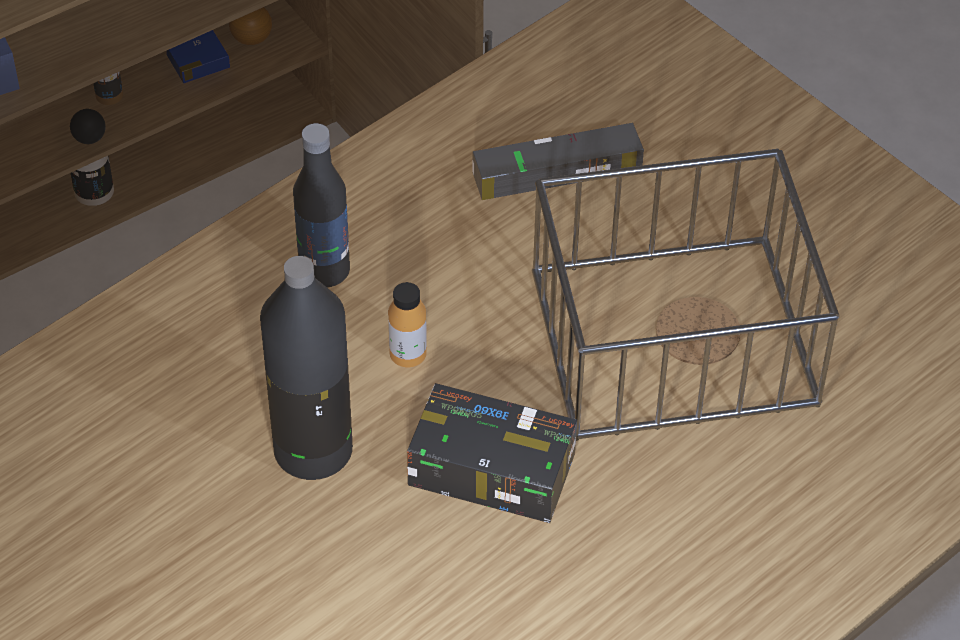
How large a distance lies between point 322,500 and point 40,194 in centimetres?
153.7

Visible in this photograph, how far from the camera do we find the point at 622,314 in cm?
274.9

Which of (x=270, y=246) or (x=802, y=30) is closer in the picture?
(x=270, y=246)

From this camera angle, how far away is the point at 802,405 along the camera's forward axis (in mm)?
2657

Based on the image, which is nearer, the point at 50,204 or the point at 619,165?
the point at 619,165

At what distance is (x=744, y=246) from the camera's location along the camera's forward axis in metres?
2.809

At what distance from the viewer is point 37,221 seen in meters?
3.916

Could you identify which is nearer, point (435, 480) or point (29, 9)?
point (435, 480)

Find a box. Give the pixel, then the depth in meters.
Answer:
(491, 452), 2.543 meters

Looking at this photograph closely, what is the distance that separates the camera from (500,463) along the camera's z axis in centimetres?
253.4

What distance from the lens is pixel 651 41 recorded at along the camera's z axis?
303.0cm

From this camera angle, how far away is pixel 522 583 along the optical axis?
2517mm

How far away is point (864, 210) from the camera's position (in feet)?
9.358

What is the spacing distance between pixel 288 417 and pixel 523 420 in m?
0.257

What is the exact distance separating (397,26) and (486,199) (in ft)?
2.871

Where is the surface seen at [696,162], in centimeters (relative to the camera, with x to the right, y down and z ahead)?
(24.5, -17.8, 267.8)

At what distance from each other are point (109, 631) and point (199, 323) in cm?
41.8

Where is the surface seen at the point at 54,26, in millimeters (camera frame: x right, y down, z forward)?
(-670, -462, 3729)
